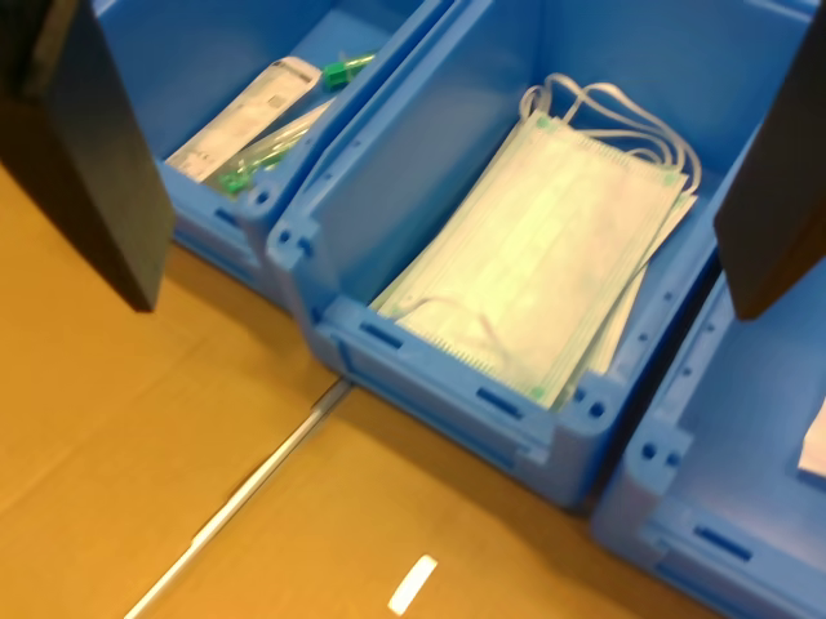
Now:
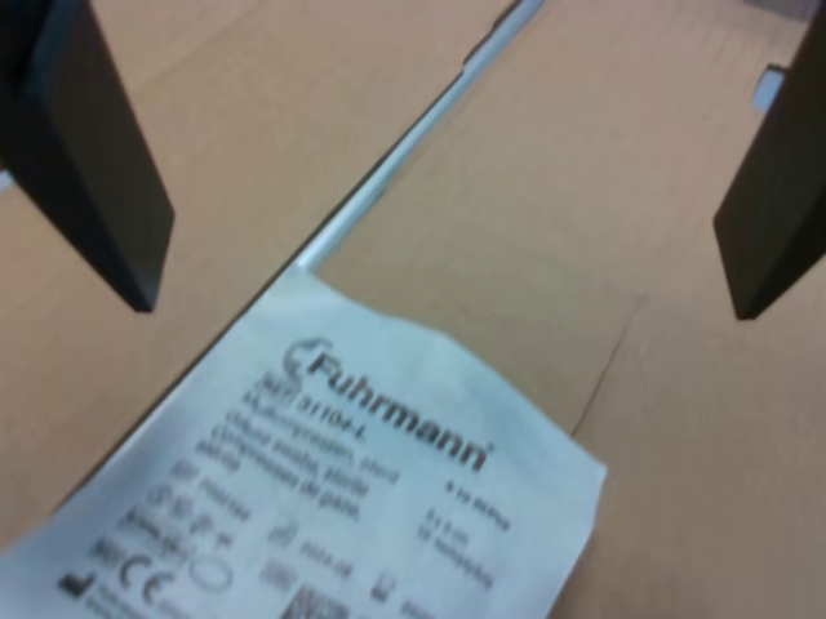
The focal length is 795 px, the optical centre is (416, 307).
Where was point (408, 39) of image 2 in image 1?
[155, 515]
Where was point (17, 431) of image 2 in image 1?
out of view
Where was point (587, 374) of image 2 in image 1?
out of view
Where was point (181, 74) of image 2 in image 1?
out of view
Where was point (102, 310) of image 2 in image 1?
out of view
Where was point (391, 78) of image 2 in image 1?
[129, 559]
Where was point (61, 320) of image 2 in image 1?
out of view
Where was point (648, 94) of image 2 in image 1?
[308, 593]
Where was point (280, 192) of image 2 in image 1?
out of view
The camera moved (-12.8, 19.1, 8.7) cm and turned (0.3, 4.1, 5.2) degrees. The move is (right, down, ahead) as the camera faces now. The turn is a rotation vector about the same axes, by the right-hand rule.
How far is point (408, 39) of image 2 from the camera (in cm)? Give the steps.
Match in image 1: (155, 515)
Lens distortion: small
Without the rotation = (155, 515) rotated by (-0.3, -4.1, -5.2) degrees = (111, 551)
Shift in y = 551 - 39 = 512 px
Pixels from centre = 551 - 307 = 244 px
Depth = (focal length * move down - pixels from centre * move ahead) / shift = (795 * 19.1 - 244 * 8.7) / 512 = (15184.5 - 2122.8) / 512 = 13061.7 / 512 = 25.5 cm
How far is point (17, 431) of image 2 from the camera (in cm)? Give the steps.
Match in image 1: out of view, so can't triangulate
Depth by eye ~ 16.4 cm
